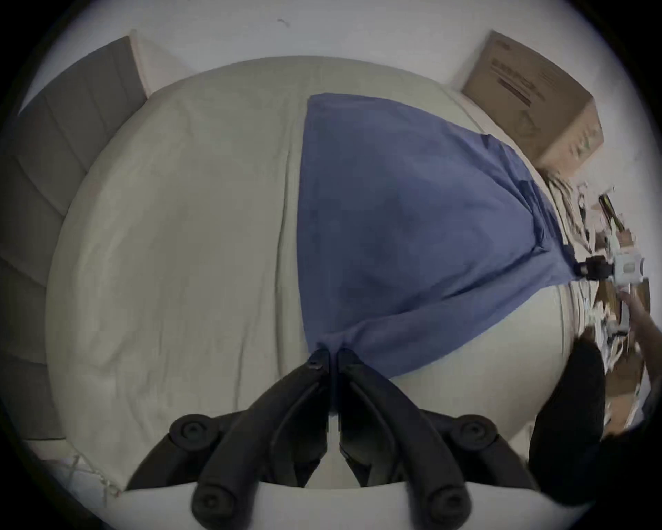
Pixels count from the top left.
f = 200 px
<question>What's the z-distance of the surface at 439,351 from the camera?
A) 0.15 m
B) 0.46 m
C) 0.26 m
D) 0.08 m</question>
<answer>A</answer>
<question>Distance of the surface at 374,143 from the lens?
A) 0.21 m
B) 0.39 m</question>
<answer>A</answer>
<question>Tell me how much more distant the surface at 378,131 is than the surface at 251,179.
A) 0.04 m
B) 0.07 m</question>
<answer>A</answer>
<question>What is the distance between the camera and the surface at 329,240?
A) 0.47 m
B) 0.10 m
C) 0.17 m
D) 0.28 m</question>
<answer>C</answer>
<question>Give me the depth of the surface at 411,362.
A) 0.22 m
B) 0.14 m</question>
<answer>B</answer>
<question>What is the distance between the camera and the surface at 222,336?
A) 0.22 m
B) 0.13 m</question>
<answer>B</answer>
